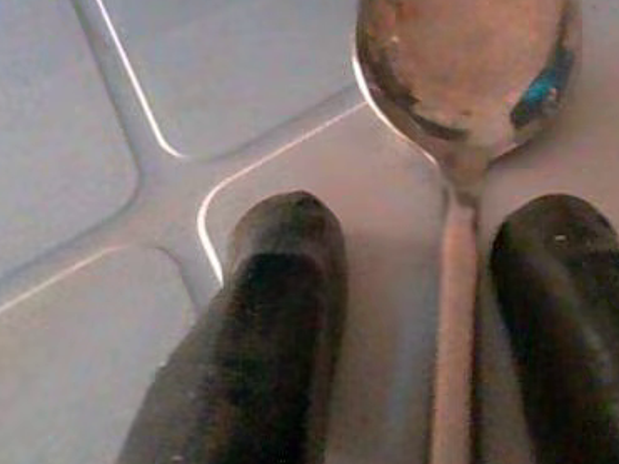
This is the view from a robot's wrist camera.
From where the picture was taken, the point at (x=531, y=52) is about 119mm away.
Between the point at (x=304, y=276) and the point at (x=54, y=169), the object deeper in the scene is the point at (x=54, y=169).
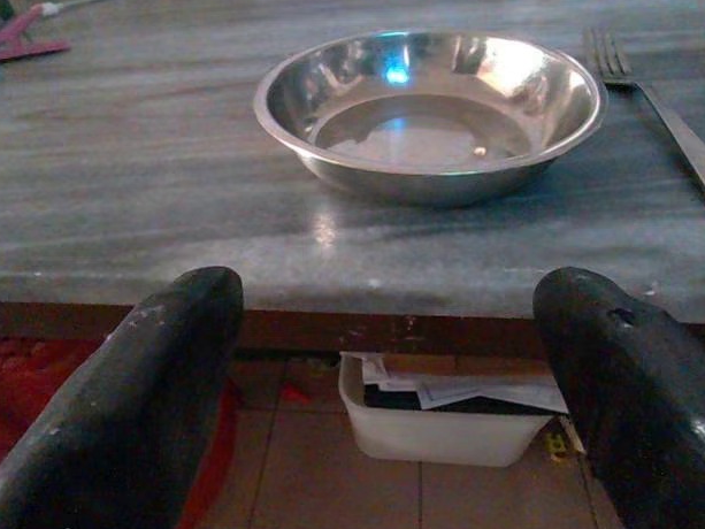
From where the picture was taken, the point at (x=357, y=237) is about 177mm away.
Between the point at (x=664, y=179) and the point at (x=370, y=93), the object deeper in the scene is the point at (x=370, y=93).
